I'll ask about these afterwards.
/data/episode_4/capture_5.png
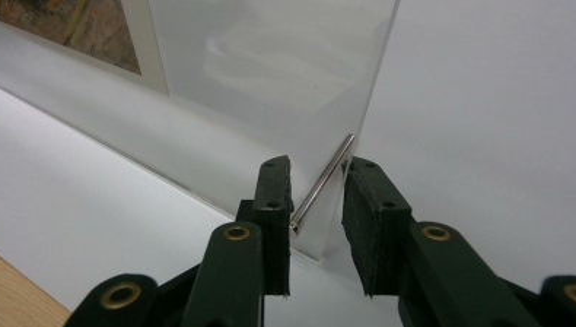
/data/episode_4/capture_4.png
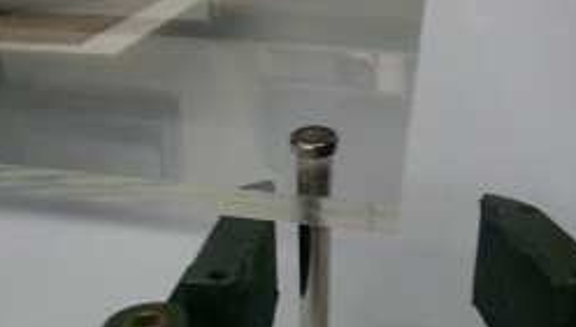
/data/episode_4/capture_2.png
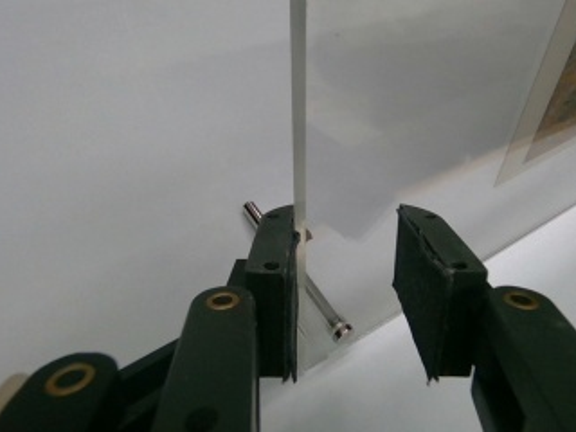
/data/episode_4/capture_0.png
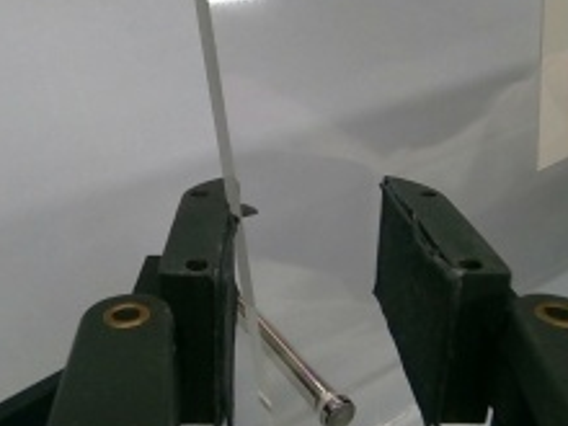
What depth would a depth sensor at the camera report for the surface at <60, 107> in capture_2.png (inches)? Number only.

7.5

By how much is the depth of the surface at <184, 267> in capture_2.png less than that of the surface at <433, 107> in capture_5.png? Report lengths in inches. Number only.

1.1

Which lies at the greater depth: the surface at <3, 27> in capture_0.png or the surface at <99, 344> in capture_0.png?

surface at <3, 27> in capture_0.png

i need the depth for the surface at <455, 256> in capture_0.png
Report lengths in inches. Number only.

3.3

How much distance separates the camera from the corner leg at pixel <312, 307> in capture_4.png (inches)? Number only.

3.3

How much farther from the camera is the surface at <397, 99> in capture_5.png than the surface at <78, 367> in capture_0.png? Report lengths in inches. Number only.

4.8

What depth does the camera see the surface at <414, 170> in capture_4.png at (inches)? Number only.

6.7

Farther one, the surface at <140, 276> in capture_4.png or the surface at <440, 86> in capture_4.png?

surface at <440, 86> in capture_4.png

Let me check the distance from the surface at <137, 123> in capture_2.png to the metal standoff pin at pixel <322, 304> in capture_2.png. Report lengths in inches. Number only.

4.9

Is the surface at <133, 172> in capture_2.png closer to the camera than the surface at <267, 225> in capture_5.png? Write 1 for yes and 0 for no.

0

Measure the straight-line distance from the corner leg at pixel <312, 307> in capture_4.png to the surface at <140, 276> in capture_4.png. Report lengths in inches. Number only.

3.2

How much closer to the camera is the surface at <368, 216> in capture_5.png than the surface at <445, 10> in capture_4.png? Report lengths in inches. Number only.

6.3

